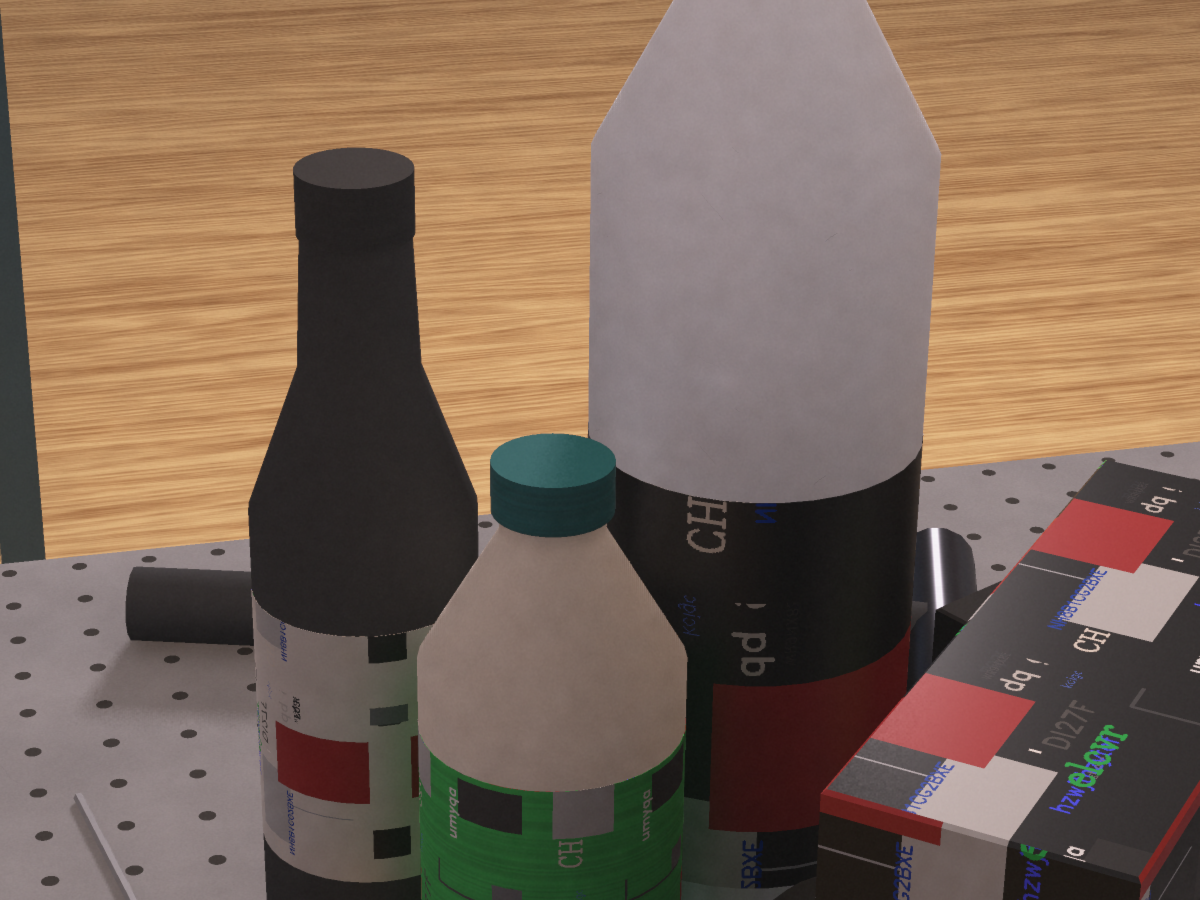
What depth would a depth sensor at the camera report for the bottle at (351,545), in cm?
approximately 72.1 cm
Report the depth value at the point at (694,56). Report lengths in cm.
approximately 68.8 cm
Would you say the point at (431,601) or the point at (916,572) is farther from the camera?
the point at (916,572)
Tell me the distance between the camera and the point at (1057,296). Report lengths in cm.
approximately 330.0 cm
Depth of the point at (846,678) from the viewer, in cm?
approximately 74.3 cm
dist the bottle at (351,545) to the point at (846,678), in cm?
approximately 13.3 cm
